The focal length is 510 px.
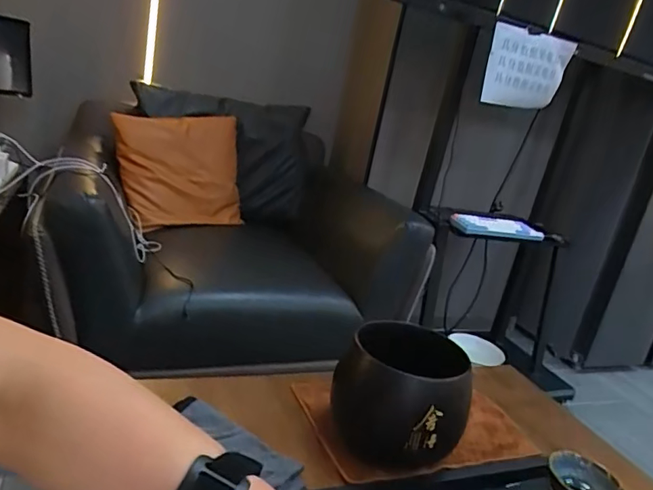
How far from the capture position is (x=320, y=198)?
191.6 centimetres

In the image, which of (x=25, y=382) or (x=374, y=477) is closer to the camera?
(x=25, y=382)

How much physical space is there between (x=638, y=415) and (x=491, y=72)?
146.9 cm

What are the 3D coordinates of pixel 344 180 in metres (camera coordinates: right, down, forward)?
(0.062, -0.229, 1.822)

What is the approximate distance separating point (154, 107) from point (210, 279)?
0.611 metres

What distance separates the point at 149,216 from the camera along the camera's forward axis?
1613 mm

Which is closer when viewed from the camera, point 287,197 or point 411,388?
point 411,388

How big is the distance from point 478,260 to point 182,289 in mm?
1228

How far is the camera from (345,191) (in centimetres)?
180.7

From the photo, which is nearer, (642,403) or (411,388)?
(411,388)

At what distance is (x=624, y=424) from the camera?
1.933m

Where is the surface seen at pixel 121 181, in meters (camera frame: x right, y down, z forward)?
(-0.641, -0.200, 1.610)

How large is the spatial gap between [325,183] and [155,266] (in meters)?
0.730

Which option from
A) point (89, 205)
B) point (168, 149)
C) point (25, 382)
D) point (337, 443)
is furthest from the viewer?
point (168, 149)

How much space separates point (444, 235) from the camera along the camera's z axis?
1.658 metres

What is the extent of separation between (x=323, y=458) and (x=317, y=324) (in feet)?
2.647

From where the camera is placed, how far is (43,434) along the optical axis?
11.58 inches

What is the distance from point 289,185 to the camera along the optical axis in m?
1.916

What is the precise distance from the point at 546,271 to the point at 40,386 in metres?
2.058

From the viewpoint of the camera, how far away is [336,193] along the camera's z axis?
1849 mm

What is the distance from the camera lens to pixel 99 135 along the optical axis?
162.6 centimetres

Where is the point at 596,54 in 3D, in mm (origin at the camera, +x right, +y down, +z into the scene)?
(908, -641, 1730)

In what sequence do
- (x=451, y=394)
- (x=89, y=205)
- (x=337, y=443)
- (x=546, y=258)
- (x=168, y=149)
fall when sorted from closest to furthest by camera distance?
1. (x=451, y=394)
2. (x=337, y=443)
3. (x=89, y=205)
4. (x=168, y=149)
5. (x=546, y=258)
